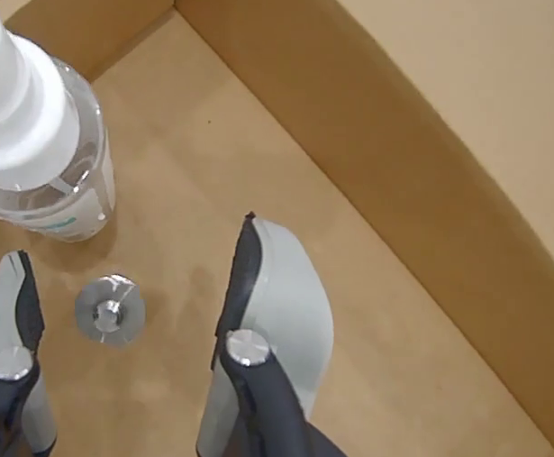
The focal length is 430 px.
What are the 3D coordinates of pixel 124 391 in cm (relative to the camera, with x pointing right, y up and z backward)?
(-6.4, -7.0, -17.1)

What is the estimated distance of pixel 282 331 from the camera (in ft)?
0.327

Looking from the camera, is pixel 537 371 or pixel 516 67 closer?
pixel 516 67

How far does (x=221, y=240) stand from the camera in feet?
0.624

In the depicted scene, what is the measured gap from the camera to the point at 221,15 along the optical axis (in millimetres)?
177

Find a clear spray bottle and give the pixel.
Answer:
(19, 146)

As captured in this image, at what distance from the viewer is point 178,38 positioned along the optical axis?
0.192 metres

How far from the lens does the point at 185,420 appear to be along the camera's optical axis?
0.178 metres

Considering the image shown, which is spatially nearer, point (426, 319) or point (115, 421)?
point (115, 421)

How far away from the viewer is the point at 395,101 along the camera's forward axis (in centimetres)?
15.5

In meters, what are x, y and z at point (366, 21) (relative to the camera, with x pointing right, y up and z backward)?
(0.026, 0.064, -0.145)

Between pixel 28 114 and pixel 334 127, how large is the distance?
135 mm

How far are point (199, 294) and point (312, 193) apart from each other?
68 mm

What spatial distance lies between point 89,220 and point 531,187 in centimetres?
14.2

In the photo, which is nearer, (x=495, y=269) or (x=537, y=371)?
(x=495, y=269)

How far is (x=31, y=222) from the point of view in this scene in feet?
0.321

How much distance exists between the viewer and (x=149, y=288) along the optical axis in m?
0.178

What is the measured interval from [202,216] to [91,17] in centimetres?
9.0
